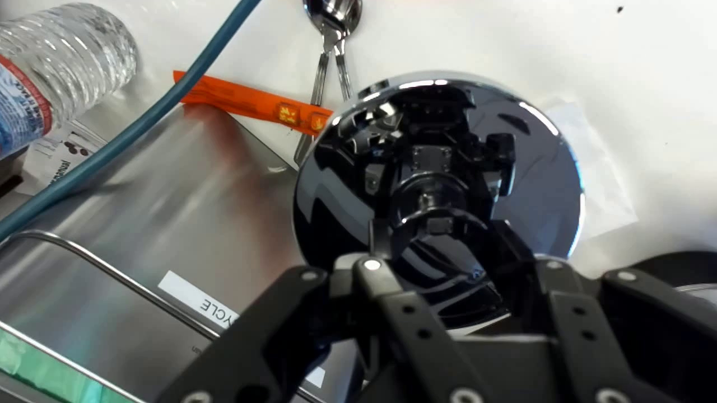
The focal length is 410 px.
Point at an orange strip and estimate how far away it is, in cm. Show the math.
Pixel: (245, 101)
Endpoints: (254, 117), (261, 90)
Apparent size = √((261 - 254)² + (117 - 90)²) = 28 px
True size ≈ 2.2 cm
Depth = focal length · true size / apparent size = 410 · 2.2 / 28 = 32.2 cm
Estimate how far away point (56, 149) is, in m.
0.39
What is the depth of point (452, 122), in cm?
17.0
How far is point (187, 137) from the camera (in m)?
0.30
